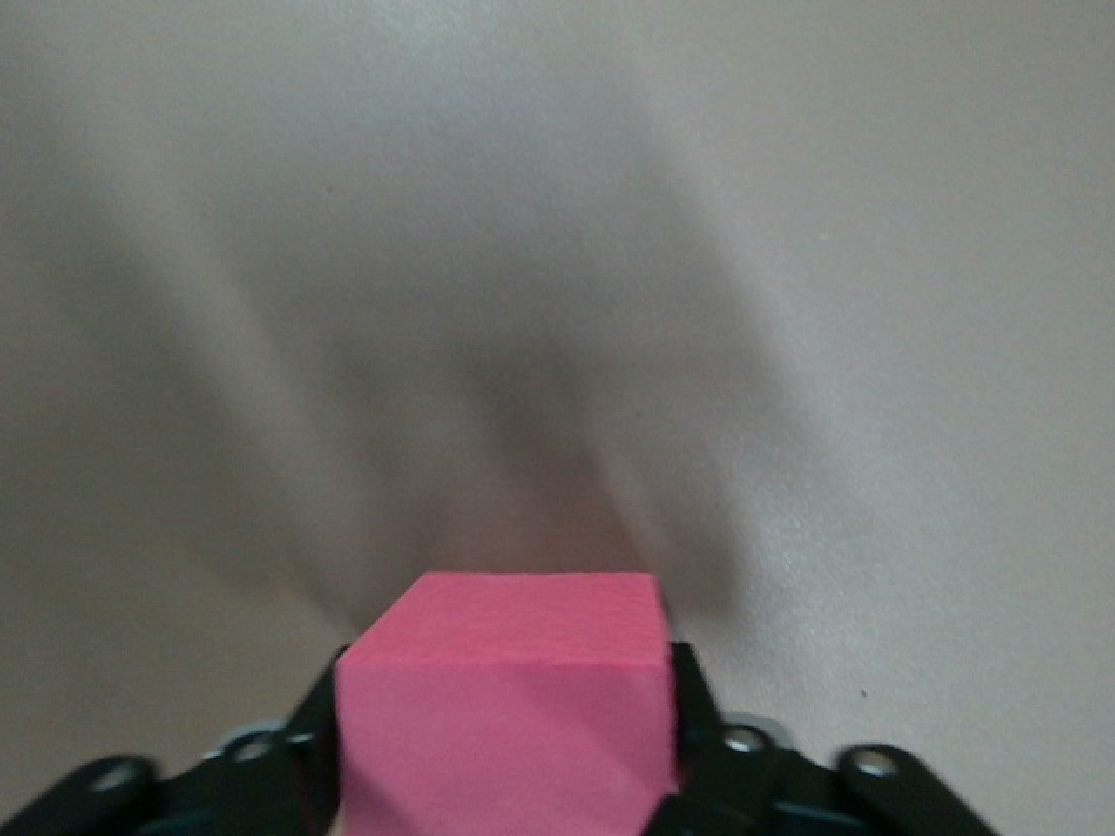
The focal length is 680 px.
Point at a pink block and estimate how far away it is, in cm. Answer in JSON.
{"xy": [506, 701], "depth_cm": 11.8}
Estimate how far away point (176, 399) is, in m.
0.18
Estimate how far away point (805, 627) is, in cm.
16.7
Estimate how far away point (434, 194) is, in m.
0.17
